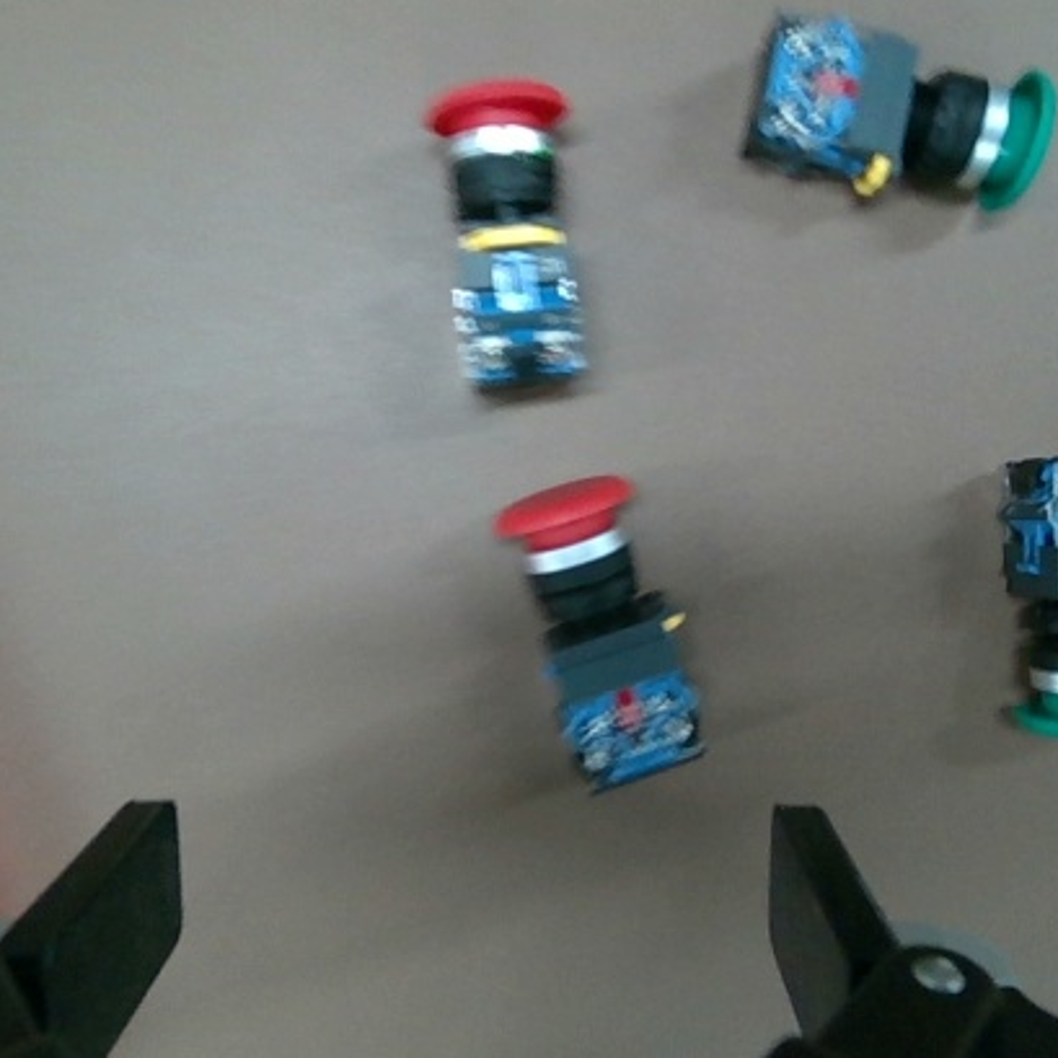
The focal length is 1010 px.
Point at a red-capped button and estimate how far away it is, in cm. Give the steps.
Pixel: (570, 513)
Endpoints: (500, 536), (633, 492)
Size in pixels = √((633 − 500)² + (536 − 492)²) = 140 px
Physical size ≈ 3.7 cm
Depth = focal length × physical size / size in pixels = 1010 × 3.7 / 140 = 26.7 cm
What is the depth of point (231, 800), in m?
0.281
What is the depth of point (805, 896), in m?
0.128
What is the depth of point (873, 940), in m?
0.114
